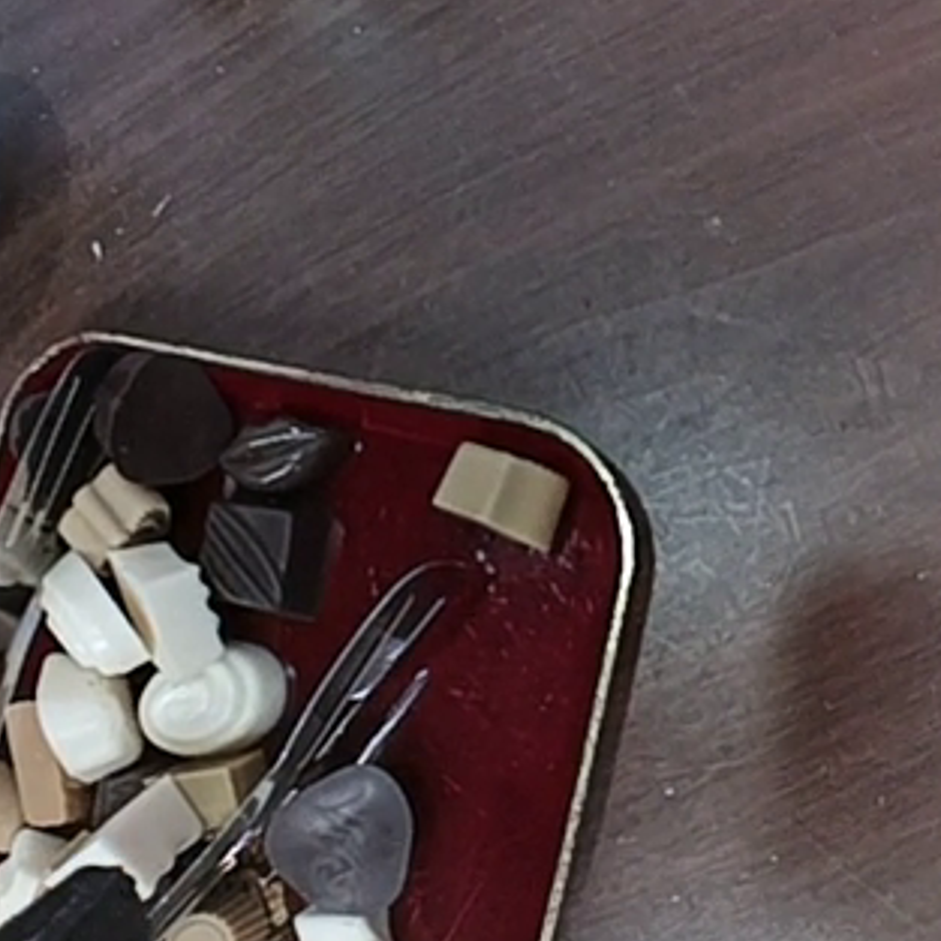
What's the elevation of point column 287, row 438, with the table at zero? 1.5 cm
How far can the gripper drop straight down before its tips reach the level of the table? 12.5 cm
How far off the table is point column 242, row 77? 0.0 cm
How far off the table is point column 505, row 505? 2.5 cm
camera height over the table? 22.5 cm
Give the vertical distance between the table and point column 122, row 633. 2.8 cm
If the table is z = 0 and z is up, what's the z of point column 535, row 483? 2.1 cm
